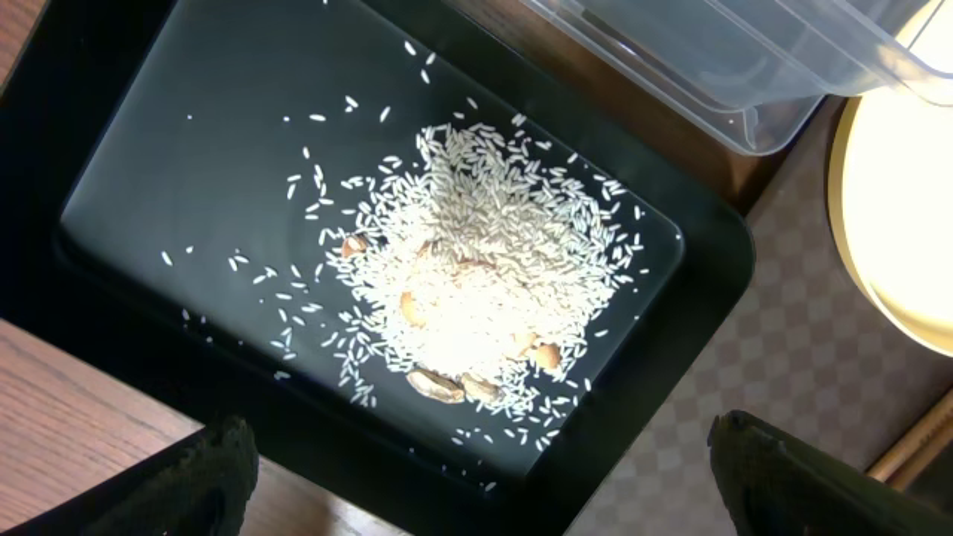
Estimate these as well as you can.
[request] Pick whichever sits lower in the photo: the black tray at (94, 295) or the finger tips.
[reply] the finger tips
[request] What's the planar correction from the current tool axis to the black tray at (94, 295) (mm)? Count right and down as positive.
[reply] (-170, 31)
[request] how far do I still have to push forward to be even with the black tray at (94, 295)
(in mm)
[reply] 113
